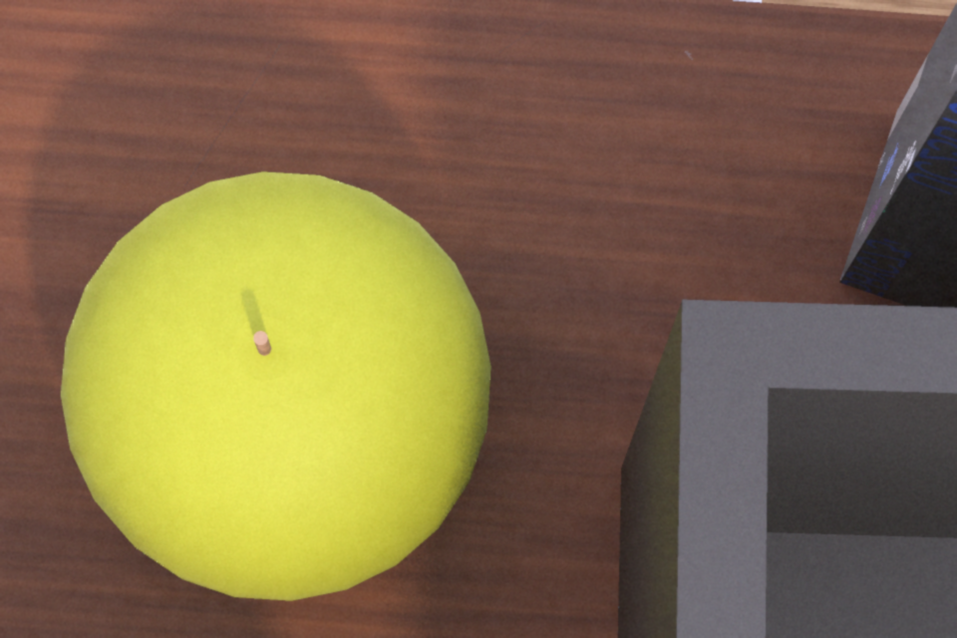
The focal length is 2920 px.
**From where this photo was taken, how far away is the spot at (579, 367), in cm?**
59.8

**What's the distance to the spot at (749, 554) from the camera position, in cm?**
42.0

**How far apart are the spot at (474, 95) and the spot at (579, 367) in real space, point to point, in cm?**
6.1

